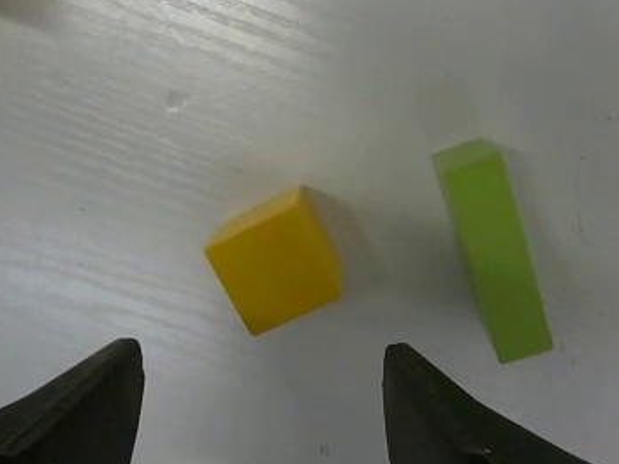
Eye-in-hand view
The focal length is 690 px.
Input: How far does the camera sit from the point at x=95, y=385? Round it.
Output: 11cm
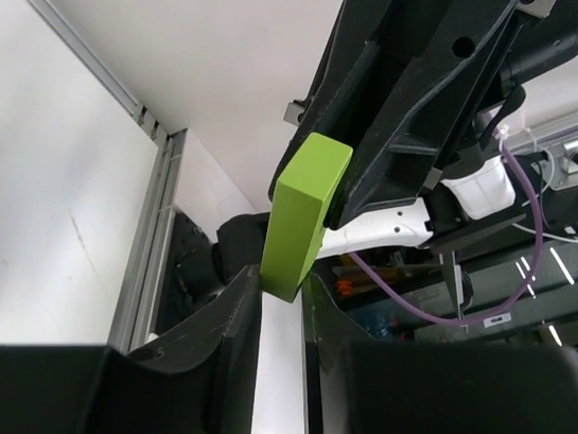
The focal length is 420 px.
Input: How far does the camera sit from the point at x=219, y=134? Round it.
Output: 73cm
